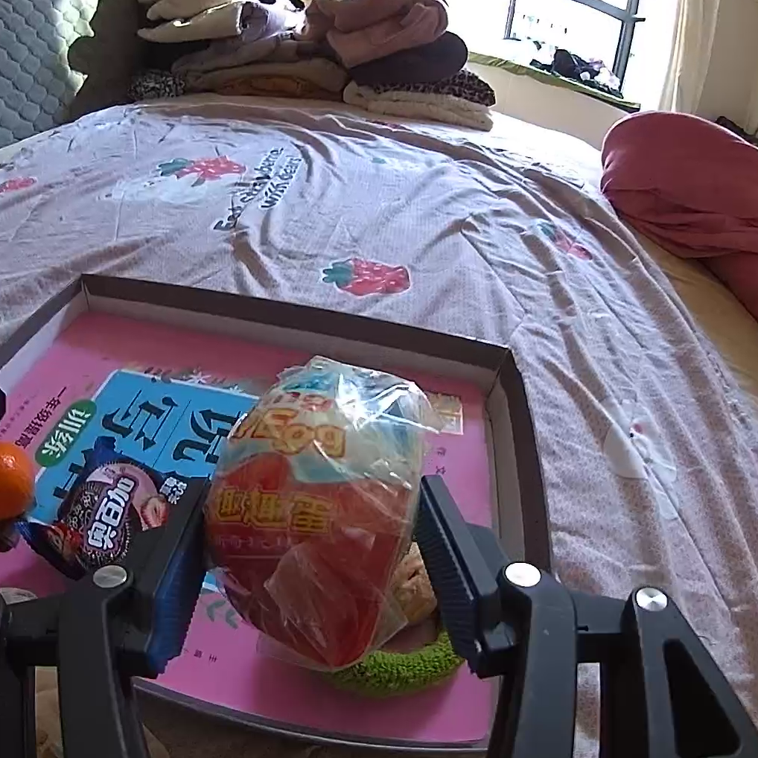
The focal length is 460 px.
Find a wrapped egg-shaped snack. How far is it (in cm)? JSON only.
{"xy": [323, 519], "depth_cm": 8.6}
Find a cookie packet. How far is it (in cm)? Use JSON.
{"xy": [107, 526], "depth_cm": 15.8}
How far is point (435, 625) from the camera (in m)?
0.156
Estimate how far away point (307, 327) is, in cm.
28.8
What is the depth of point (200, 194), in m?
0.463
